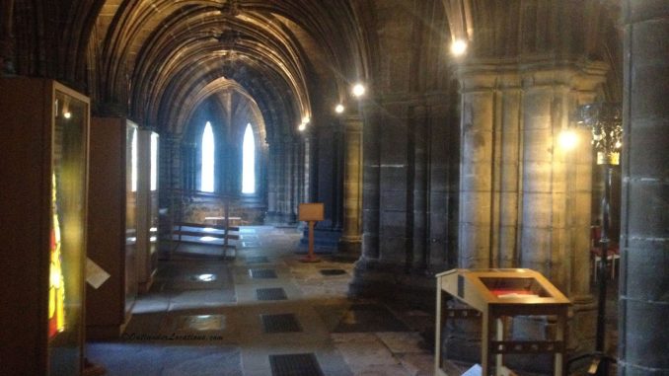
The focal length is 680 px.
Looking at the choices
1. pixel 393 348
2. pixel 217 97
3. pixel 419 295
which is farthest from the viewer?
pixel 217 97

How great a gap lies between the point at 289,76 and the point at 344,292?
1419 centimetres

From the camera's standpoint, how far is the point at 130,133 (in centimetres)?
800

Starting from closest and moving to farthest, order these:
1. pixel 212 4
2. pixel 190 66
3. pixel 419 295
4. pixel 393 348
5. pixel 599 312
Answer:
1. pixel 599 312
2. pixel 393 348
3. pixel 419 295
4. pixel 212 4
5. pixel 190 66

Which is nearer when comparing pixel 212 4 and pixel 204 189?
pixel 212 4

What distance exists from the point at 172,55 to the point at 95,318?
17758 millimetres

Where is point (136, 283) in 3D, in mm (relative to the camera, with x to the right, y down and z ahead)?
(-2816, 1362, 9641)

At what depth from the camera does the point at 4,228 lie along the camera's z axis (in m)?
4.27

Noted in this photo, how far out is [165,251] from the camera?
616 inches

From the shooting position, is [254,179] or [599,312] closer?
[599,312]

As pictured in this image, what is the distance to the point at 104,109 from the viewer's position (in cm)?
1596

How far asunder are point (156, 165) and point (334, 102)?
32.4 feet

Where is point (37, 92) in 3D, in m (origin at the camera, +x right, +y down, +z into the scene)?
(-1.89, -0.61, 4.31)

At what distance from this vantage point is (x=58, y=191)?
479cm

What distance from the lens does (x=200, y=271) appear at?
1359 cm

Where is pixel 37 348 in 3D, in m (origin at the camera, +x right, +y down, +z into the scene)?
(-1.91, 1.03, 4.34)

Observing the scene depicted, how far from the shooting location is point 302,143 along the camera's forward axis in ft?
83.7

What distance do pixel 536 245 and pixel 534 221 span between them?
9.6 inches

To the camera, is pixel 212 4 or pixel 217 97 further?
pixel 217 97

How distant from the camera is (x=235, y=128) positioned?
42406mm

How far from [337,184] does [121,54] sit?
21.6 ft

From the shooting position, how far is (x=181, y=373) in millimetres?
6711

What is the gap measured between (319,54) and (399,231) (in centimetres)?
1048
